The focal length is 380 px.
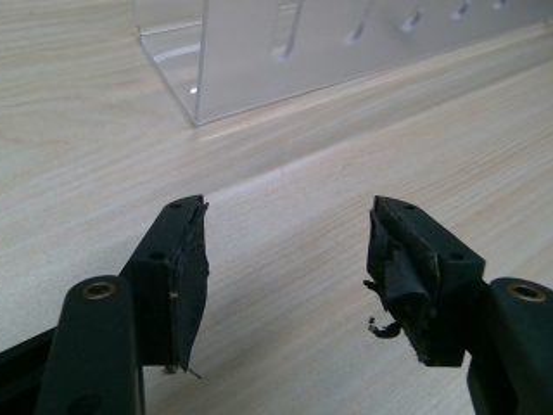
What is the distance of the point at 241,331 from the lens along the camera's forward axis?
129 mm

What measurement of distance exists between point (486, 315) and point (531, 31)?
0.985 feet

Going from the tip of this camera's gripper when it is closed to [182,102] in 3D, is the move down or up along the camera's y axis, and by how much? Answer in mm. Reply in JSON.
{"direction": "up", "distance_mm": 57}

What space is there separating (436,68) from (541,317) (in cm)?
20.7

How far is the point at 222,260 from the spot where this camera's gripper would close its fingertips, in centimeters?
3.8

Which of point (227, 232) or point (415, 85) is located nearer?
point (227, 232)

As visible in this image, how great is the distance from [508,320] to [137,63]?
182mm

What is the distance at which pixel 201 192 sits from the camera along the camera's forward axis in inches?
6.01

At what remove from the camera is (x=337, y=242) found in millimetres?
156

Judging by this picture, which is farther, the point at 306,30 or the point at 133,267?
the point at 306,30

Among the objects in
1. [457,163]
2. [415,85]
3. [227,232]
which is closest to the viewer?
[227,232]

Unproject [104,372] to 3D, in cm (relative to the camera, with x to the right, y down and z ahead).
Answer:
(-2.3, 2.2, 5.0)

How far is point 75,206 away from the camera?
0.14 metres

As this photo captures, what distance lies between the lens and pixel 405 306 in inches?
3.26

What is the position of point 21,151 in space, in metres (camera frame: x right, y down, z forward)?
(-0.101, -0.022, 0.143)

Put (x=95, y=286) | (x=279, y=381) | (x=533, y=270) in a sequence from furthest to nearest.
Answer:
(x=533, y=270)
(x=279, y=381)
(x=95, y=286)

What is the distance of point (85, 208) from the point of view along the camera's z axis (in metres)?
0.14

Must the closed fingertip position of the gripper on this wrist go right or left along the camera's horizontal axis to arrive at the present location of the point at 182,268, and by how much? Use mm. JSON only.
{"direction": "left", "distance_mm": 23}

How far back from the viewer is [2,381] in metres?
0.06

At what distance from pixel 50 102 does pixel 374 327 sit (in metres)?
0.16

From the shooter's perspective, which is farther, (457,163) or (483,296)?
(457,163)

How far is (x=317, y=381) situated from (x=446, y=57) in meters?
0.21

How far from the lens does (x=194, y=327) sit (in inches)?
3.35

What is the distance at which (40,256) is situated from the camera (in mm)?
125

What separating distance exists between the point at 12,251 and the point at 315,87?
15.4 centimetres

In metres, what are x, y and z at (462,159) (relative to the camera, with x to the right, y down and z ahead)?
(0.096, -0.025, 0.199)

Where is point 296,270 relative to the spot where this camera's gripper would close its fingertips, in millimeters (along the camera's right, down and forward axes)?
(4, 17, 31)
